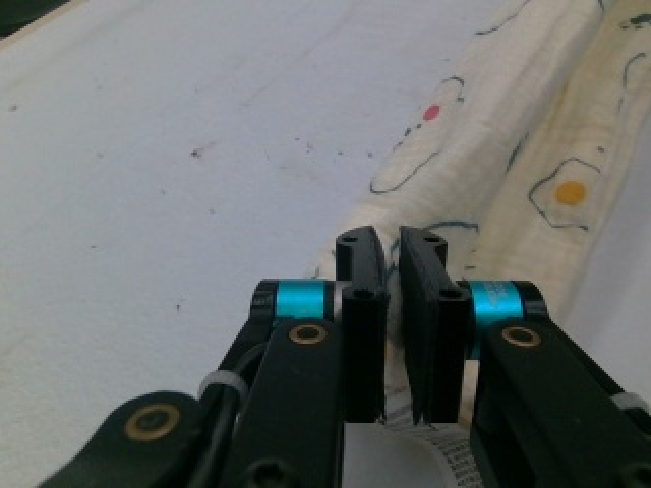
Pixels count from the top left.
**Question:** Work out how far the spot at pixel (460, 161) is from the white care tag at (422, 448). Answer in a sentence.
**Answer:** The distance separating the spot at pixel (460, 161) and the white care tag at (422, 448) is roughly 8.0 cm.

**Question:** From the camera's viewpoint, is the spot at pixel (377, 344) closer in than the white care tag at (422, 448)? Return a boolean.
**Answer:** True

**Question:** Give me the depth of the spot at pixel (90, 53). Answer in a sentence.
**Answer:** The camera is separated from the spot at pixel (90, 53) by 31.8 cm.

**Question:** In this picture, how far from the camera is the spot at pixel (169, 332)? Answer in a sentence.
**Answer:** The spot at pixel (169, 332) appears at a camera distance of 16.1 cm.

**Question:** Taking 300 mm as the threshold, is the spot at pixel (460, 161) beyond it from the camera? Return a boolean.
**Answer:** False

